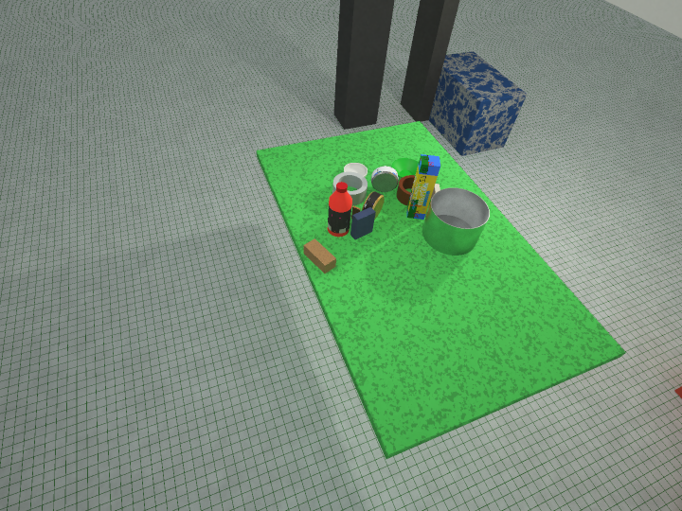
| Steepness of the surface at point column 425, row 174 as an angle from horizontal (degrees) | 90 |
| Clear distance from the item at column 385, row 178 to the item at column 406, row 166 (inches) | 1.0 |
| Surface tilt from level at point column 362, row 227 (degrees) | 90 |
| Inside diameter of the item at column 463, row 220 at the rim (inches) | 6.4 |
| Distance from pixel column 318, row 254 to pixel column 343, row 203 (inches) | 5.9 |
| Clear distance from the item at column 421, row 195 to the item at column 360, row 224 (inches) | 5.1 |
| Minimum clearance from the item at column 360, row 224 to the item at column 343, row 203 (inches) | 0.4 |
